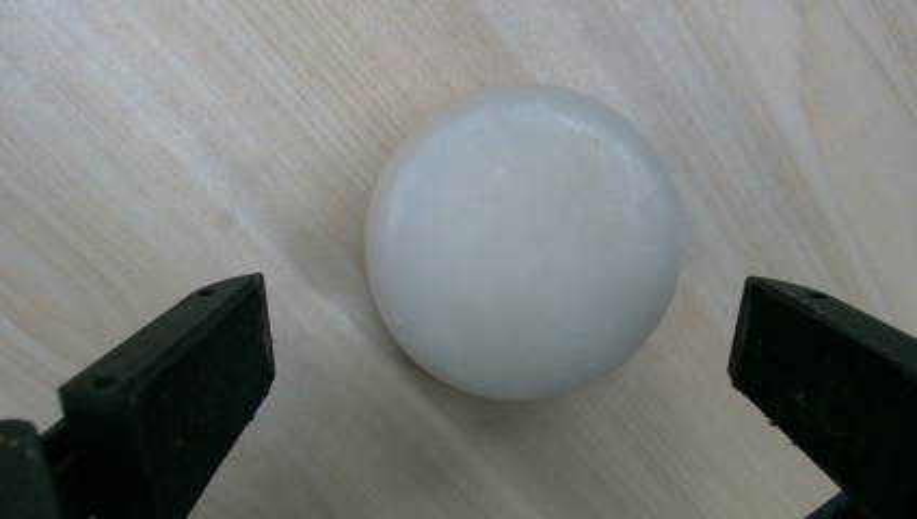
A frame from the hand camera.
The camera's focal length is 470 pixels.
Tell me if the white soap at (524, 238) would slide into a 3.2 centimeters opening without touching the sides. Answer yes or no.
no

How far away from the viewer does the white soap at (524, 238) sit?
9.2 centimeters

